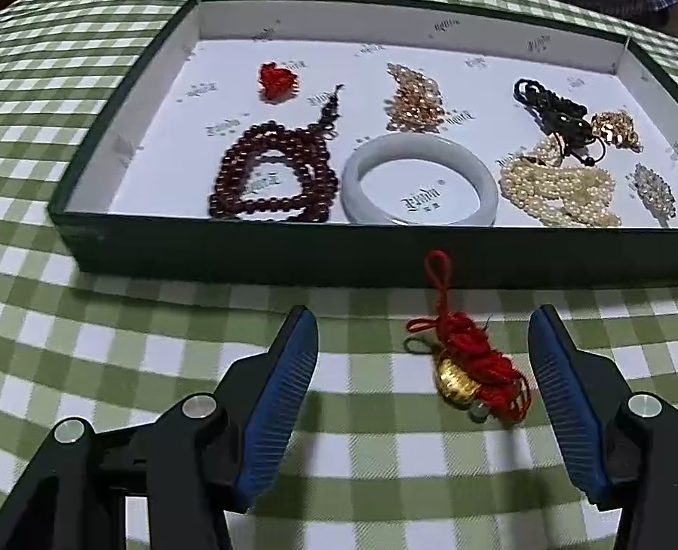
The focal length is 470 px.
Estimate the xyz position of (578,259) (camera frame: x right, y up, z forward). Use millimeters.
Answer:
(89, 4, 158)

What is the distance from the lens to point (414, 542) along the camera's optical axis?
119 mm

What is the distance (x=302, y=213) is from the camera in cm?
18.7

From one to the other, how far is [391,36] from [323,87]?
78 mm

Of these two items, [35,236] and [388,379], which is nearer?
[388,379]

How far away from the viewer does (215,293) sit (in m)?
0.17

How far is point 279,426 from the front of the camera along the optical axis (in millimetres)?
93

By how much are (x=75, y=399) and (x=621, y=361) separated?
0.656 feet

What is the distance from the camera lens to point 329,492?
0.13 metres

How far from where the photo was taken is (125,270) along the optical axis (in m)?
0.17

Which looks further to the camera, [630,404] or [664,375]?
[664,375]

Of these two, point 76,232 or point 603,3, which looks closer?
point 76,232

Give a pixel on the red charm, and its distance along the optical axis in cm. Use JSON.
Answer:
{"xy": [473, 370], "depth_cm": 14.5}

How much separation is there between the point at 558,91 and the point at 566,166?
0.277ft

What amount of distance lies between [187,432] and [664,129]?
1.054 ft

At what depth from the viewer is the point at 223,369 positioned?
152mm

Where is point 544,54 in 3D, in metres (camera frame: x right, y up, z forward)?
(0.149, 0.162, 0.291)

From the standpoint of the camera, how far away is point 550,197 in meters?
0.20
